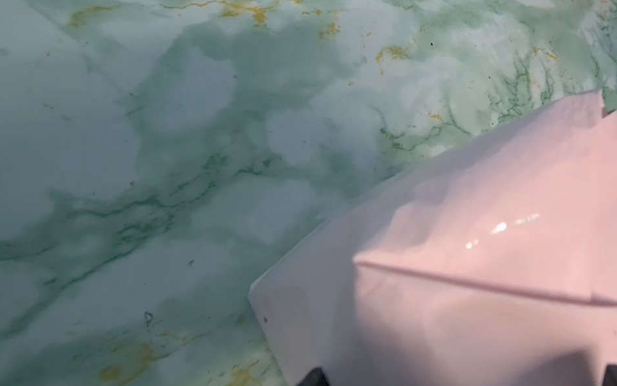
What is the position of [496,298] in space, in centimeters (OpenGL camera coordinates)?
(3.5, -1.9, -7.9)

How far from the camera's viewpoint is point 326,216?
0.695ft

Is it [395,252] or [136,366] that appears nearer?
[395,252]

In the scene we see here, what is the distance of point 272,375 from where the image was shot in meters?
0.193

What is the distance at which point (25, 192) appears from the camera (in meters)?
0.184

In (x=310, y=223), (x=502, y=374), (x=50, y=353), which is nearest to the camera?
(x=502, y=374)

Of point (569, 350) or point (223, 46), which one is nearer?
point (569, 350)

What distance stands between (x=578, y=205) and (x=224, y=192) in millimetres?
146

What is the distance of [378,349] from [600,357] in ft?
0.157

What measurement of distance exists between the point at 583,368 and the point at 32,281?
0.168 meters

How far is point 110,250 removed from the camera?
0.187m

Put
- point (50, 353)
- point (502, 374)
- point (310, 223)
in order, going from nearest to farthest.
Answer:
point (502, 374), point (50, 353), point (310, 223)

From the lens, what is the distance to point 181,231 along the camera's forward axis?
194mm

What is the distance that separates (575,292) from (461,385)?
0.031 m

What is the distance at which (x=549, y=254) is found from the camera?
0.083 metres

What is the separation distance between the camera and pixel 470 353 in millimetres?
77

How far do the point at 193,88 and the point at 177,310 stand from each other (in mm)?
82

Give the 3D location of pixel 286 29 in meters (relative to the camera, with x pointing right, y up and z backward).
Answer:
(-0.010, 0.076, -0.225)

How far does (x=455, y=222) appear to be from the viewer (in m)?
0.081

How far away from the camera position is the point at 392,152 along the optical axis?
23.0 cm

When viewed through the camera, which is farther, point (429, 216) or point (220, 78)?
point (220, 78)

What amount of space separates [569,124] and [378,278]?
0.059m

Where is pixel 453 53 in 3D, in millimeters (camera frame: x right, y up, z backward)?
(88, 82, -259)
